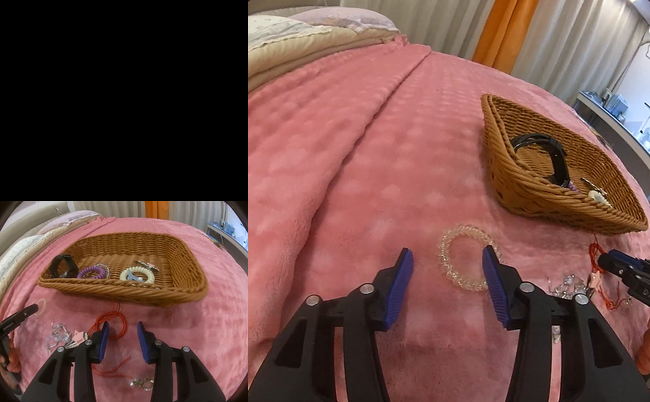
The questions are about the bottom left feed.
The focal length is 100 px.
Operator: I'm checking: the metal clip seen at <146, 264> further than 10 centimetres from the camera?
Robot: Yes.
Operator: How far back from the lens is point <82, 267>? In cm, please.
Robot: 20.3 centimetres.
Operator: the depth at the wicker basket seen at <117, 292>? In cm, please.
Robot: 8.9 centimetres.
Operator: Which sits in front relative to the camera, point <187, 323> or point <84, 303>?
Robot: Point <187, 323>.
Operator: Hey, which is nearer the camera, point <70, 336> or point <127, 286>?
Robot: Point <127, 286>.
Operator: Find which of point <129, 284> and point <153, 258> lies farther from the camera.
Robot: Point <153, 258>.
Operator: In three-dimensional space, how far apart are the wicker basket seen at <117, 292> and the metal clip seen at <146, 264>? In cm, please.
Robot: 10.0 centimetres.
